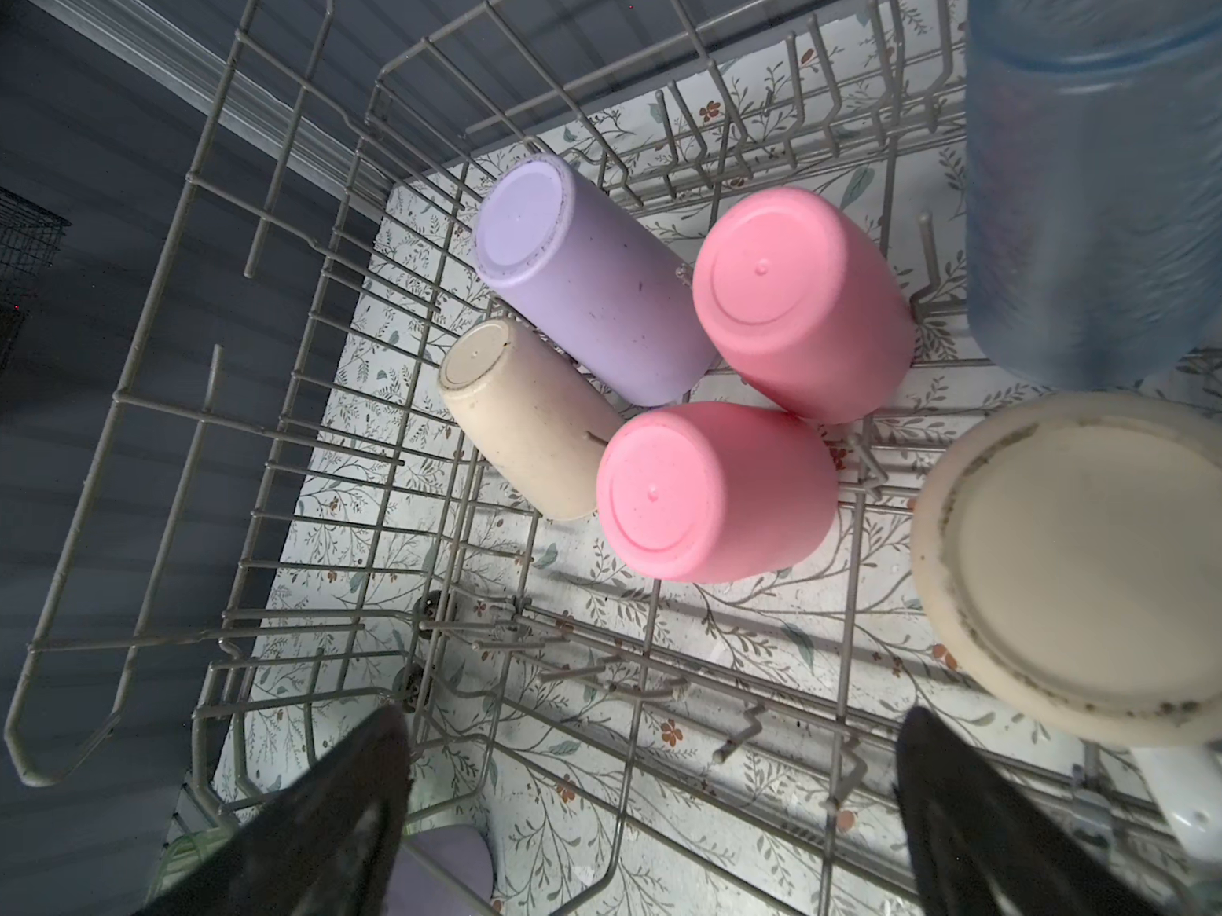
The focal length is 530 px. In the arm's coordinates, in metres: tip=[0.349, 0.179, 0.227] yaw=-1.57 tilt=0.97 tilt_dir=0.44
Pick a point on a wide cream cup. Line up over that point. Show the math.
Wide cream cup: at (1119, 570)
Where the gripper would land: (879, 680)
Error right in the picture ≈ 0.084 m
Error up in the picture ≈ 0.029 m
Picture right, in the arm's axes = (cos(yaw), sin(yaw)) = (cos(-1.57), sin(-1.57)) = (0.001, -1.000)
Picture up, in the arm's axes = (-sin(yaw), cos(yaw)) = (1.000, 0.001)
Move = error right · picture right + error up · picture up = 0.084 · (0.001, -1.000) + 0.029 · (1.000, 0.001) = (0.029, -0.084) m
Target = tip + move = (0.349, 0.179) + (0.029, -0.084) = (0.378, 0.095) m
Length of the move = √(0.029² + (-0.084)²) = 0.089 m
Lined up already (within 0.02 m)? 0.089 ≥ 0.02, so no
